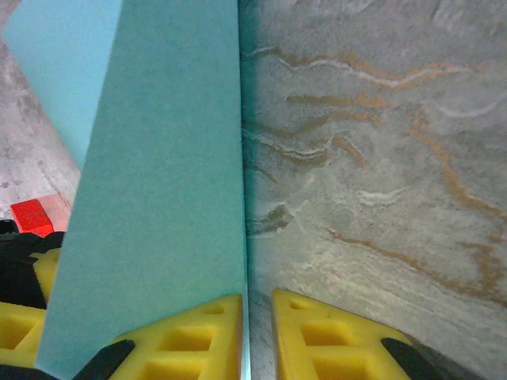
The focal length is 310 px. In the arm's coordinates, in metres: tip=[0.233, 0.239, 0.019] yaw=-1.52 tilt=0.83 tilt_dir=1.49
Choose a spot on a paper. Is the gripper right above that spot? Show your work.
Paper: pixel (158, 198)
Where the gripper would land: (270, 299)
Error right in the image ≈ -0.007 m
Error up in the image ≈ 0.039 m
Image right, in the arm's axes = (cos(yaw), sin(yaw)) = (cos(-1.52), sin(-1.52)) = (0.051, -0.999)
Image up, in the arm's axes = (-sin(yaw), cos(yaw)) = (0.999, 0.051)
Move = error right × image right + error up × image up = -0.007 × (0.051, -0.999) + 0.039 × (0.999, 0.051) = (0.039, 0.009) m
Target = tip + move = (0.233, 0.239) + (0.039, 0.009) = (0.272, 0.248) m
Distance to move = √(0.039² + 0.009²) = 0.040 m
Lined up (within 0.02 m)? 0.040 ≥ 0.02, so no
